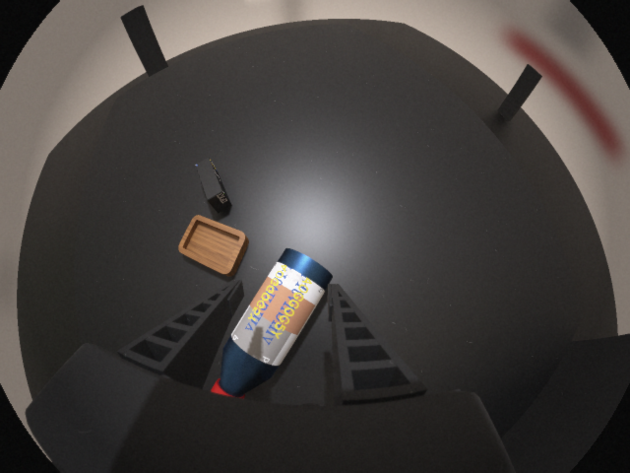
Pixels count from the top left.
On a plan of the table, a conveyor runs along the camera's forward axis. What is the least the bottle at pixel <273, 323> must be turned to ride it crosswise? 60°
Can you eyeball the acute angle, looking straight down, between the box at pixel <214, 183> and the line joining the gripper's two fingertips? 58°
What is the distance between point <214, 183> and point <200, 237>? 64mm
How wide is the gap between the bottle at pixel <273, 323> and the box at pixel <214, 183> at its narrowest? 96mm
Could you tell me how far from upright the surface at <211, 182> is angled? 89°
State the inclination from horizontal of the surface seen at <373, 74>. 0°
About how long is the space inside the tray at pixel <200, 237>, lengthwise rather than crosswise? 64mm
